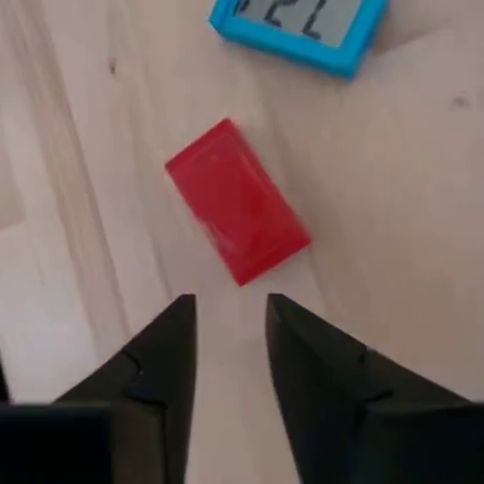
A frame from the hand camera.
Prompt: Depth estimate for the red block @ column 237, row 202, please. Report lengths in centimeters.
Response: The red block @ column 237, row 202 sits about 17.6 cm away.

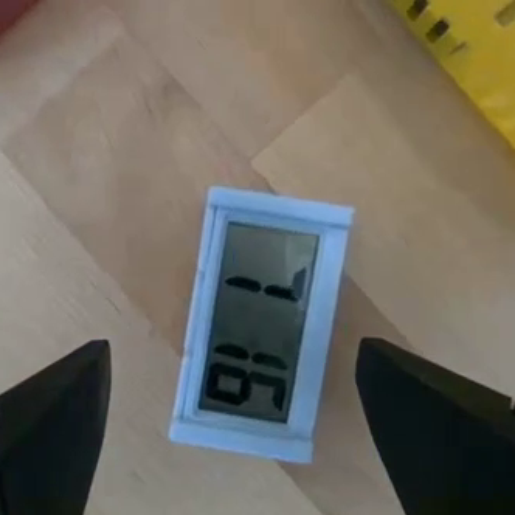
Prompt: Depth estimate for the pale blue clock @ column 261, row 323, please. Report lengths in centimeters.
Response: The pale blue clock @ column 261, row 323 sits about 12.2 cm away.

